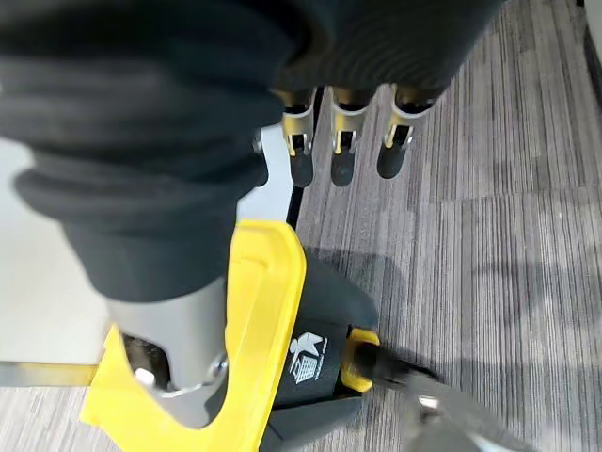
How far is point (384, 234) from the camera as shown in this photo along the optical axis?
0.70 metres

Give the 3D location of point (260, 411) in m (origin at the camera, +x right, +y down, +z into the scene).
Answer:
(-0.026, 0.161, 0.277)

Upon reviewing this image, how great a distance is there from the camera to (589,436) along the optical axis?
41.6cm

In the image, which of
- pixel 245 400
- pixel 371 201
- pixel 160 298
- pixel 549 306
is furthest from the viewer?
pixel 371 201

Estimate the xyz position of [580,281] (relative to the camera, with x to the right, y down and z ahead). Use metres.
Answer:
(0.491, 0.070, 0.489)

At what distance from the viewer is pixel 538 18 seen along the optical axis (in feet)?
2.24

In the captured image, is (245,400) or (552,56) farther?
(552,56)

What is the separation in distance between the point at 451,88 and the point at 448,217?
354 mm

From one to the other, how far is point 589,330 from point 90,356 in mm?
766

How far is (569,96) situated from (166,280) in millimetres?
854

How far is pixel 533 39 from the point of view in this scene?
673 mm

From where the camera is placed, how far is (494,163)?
2.061 ft

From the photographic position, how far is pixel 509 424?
1.549 feet

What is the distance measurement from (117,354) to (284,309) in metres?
0.27

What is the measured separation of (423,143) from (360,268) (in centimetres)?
34.8

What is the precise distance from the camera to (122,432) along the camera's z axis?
355mm

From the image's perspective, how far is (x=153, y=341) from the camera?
0.07 meters

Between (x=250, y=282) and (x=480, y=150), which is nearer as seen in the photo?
(x=250, y=282)

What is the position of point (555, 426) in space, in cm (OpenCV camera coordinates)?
(40.9, 28.5, 44.1)

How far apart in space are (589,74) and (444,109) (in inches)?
10.65

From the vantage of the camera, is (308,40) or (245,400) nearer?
(308,40)

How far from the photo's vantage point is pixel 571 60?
61.1 centimetres

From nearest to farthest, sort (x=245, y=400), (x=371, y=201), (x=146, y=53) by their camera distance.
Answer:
1. (x=146, y=53)
2. (x=245, y=400)
3. (x=371, y=201)
